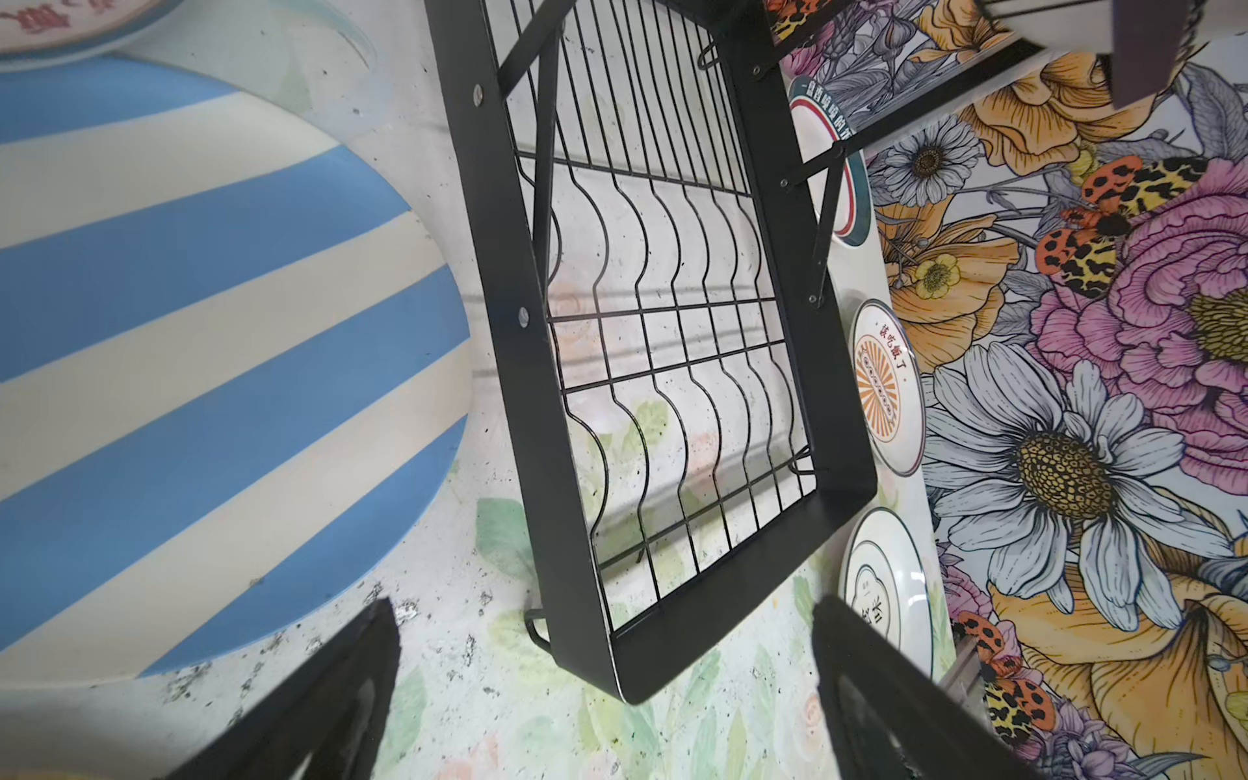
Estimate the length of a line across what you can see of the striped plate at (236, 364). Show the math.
Real span ≈ 20.1 cm
Opposite edges: (235, 90), (235, 647)
Span in pixels = 647 - 90 = 557 px
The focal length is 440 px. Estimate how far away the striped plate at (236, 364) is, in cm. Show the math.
Depth = focal length × real span / span in pixels = 440 × 20.1 / 557 = 15.9 cm
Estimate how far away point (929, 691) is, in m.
0.068
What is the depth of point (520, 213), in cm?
17.9
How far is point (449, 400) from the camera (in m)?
0.212
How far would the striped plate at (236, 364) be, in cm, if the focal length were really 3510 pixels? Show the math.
Depth = focal length × real span / span in pixels = 3510 × 20.1 / 557 = 126.7 cm
